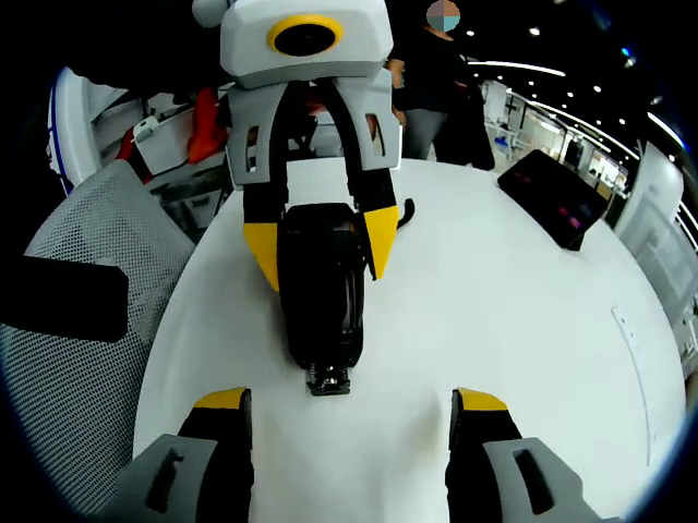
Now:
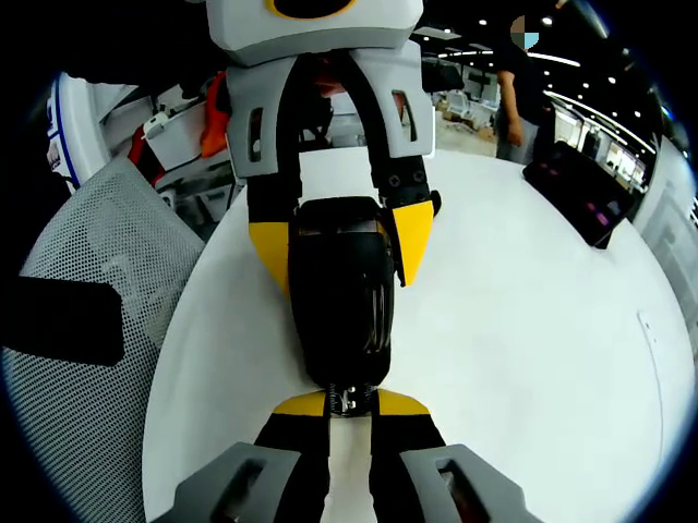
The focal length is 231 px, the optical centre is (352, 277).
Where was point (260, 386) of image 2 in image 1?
[247, 371]
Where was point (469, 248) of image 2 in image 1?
[440, 250]
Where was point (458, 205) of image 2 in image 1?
[432, 211]
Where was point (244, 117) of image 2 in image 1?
[243, 132]
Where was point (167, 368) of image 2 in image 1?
[159, 359]
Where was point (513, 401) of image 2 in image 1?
[483, 384]
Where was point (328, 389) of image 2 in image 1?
[309, 368]
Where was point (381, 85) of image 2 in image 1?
[356, 108]
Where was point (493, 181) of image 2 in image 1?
[468, 189]
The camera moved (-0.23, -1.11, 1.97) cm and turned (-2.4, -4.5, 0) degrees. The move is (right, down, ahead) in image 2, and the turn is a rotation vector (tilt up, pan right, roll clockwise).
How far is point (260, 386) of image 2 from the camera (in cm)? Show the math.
Match in image 1: (247, 371)
Lens distortion: too large to triangulate
Depth ≈ 13.1 cm
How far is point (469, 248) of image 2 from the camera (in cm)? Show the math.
Match in image 1: (440, 250)
Lens distortion: too large to triangulate
Depth ≈ 20.5 cm
